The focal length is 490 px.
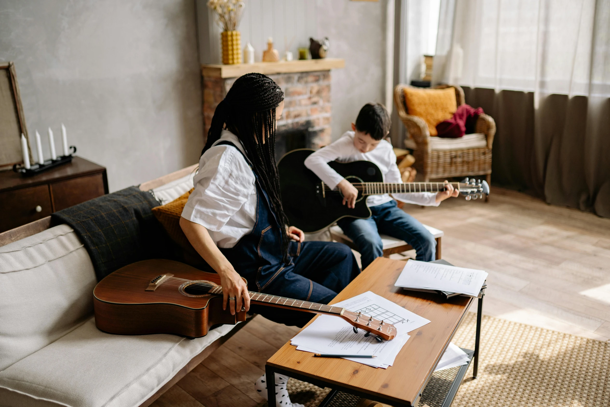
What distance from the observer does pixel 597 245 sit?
2951 mm

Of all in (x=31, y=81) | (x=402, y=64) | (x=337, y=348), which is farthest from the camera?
(x=402, y=64)

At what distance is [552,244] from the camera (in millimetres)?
3000

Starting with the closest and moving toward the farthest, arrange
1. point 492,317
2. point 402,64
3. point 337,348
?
point 337,348, point 492,317, point 402,64

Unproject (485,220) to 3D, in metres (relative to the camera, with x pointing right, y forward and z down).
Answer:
(1.25, 3.42, 0.12)

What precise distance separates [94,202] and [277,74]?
2.03 metres

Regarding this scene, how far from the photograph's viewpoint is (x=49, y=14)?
2.64 meters

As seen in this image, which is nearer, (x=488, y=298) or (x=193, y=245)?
(x=193, y=245)

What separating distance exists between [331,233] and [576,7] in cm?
251

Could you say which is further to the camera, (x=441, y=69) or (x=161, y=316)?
(x=441, y=69)

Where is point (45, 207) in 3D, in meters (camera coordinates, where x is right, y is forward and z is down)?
(-1.21, 2.29, 0.02)

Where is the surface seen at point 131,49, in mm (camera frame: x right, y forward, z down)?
(-1051, 2986, -935)

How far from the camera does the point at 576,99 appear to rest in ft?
11.4

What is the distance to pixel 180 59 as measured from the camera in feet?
10.6

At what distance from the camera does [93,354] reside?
1.36 m

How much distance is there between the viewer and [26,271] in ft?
4.70

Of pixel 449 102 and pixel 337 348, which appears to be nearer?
pixel 337 348

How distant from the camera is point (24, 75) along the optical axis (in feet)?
8.60

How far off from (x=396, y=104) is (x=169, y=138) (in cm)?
178

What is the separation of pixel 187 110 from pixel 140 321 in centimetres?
216

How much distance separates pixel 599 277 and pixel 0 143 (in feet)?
10.3

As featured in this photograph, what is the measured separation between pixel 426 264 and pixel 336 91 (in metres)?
2.78

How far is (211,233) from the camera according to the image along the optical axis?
1.57m
